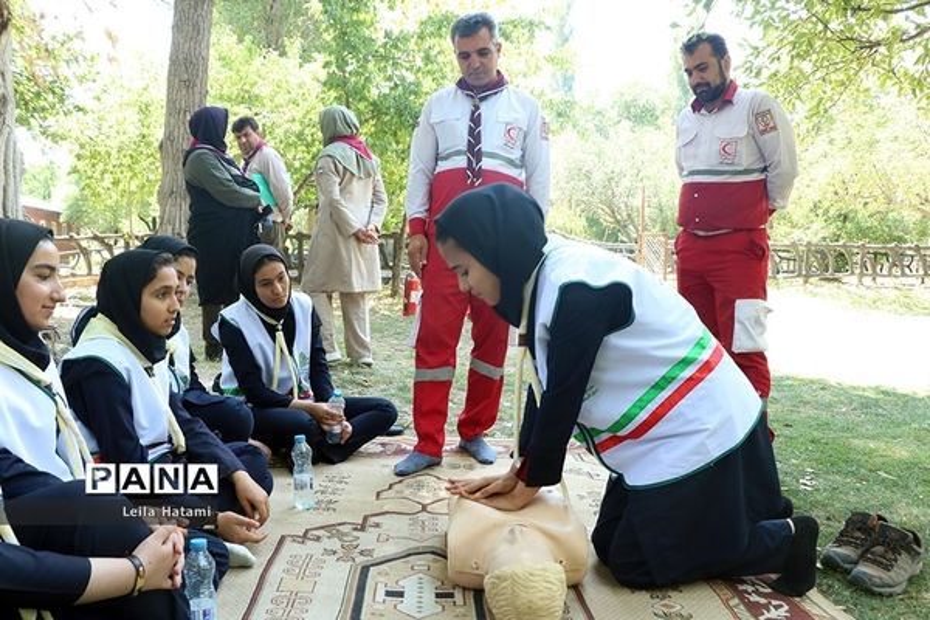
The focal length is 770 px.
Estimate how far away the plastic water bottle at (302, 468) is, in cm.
297.3
